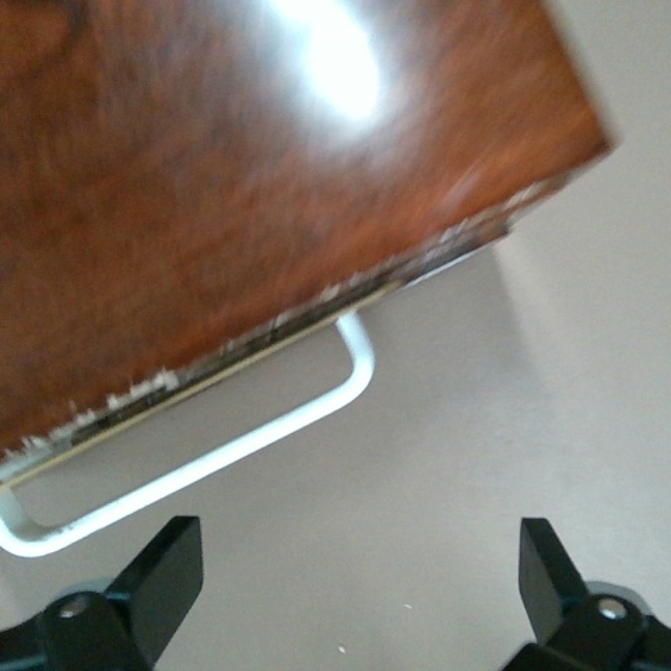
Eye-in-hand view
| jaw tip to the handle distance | 14.7 centimeters |
